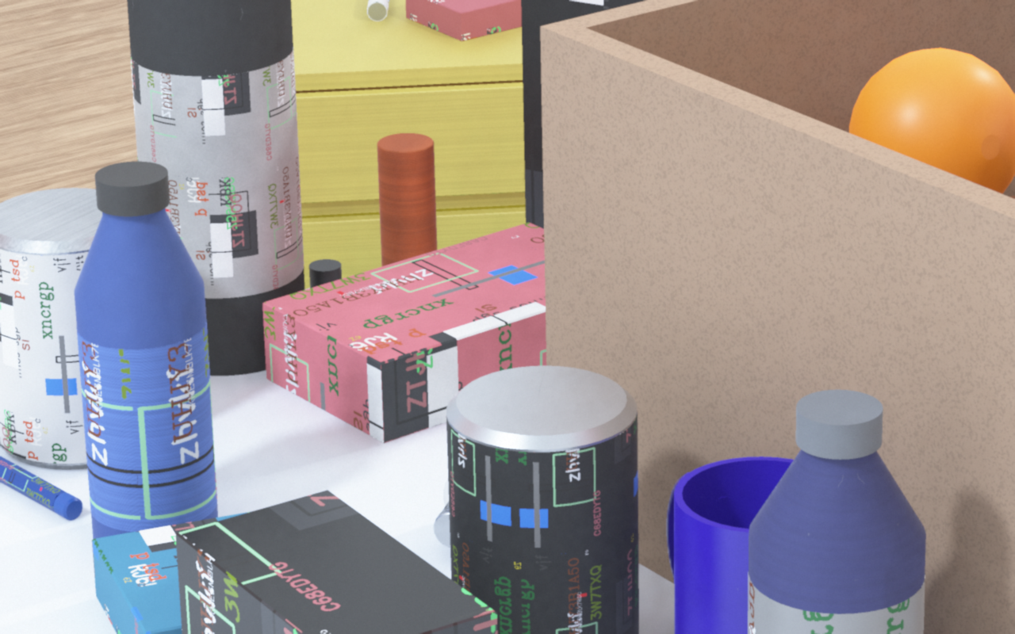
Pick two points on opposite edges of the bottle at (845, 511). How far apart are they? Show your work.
Actual size ≈ 5.5 cm
Edges: (758, 511), (914, 511)
Size in the image = 914 - 758 = 156 px
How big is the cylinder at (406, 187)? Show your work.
Actual size ≈ 6.2 cm
Edges: (405, 133), (409, 257)
Size in the image = √((409 - 405)² + (257 - 133)²) = 124 px
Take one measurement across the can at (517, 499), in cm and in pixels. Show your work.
Actual size ≈ 7.3 cm
Edges: (448, 500), (637, 499)
Size in the image = √((637 - 448)² + (500 - 499)²) = 189 px
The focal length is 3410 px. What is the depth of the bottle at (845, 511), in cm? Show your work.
Depth = focal length × actual size / size in the image = 3410 × 5.5 / 156 = 120.2 cm
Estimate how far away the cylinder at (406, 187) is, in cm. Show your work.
Depth = focal length × actual size / size in the image = 3410 × 6.2 / 124 = 170.5 cm
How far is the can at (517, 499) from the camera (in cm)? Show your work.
Depth = focal length × actual size / size in the image = 3410 × 7.3 / 189 = 131.7 cm
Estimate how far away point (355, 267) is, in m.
2.938
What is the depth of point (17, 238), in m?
1.487
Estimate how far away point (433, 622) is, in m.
1.213
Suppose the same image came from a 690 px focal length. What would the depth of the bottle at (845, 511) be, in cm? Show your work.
Depth = focal length × actual size / size in the image = 690 × 5.5 / 156 = 24.3 cm
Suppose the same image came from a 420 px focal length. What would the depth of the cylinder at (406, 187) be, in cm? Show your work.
Depth = focal length × actual size / size in the image = 420 × 6.2 / 124 = 21.0 cm
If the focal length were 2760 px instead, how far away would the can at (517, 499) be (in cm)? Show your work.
Depth = focal length × actual size / size in the image = 2760 × 7.3 / 189 = 106.6 cm
